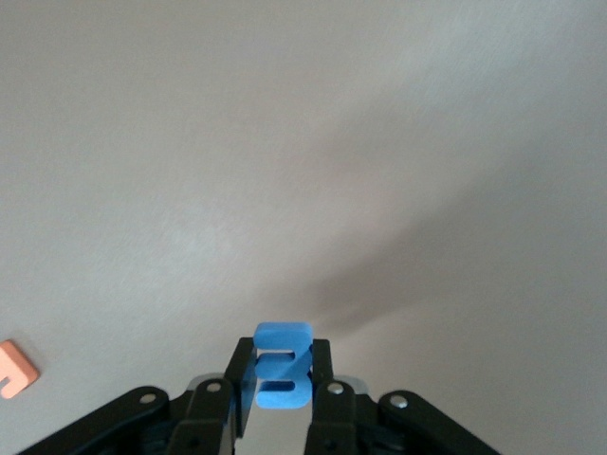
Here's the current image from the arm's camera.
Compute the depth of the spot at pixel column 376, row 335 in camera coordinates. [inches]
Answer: The depth is 8.4 inches.
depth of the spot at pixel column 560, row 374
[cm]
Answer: Roughly 21.0 centimeters.
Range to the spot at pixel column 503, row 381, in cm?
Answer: Close to 21.2 centimeters.
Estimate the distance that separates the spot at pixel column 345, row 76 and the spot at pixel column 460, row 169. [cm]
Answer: Close to 8.0 centimeters.
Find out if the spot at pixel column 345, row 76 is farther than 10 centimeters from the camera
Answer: Yes.
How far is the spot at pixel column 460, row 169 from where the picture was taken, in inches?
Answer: 7.9 inches from the camera.
